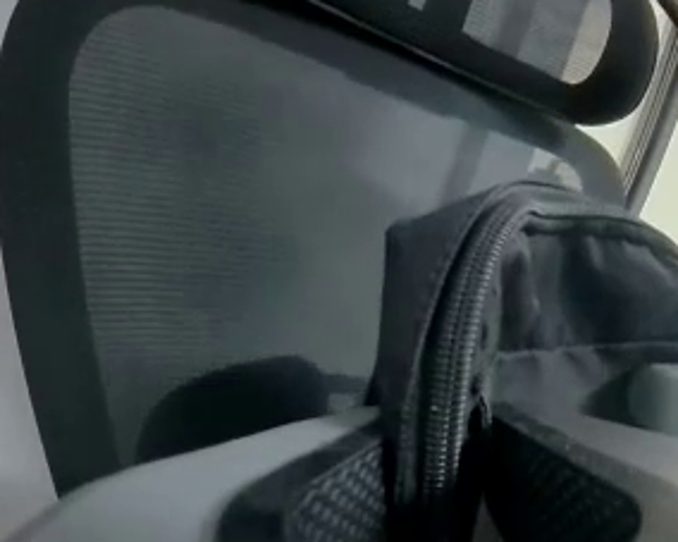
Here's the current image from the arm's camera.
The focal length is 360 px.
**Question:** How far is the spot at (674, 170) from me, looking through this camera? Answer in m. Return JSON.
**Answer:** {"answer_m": 1.092}

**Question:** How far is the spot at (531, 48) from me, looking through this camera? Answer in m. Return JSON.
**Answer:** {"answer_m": 0.235}

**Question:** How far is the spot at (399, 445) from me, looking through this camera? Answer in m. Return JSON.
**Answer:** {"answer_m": 0.084}

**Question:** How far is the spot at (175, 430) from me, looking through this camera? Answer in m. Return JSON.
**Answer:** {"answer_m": 0.245}

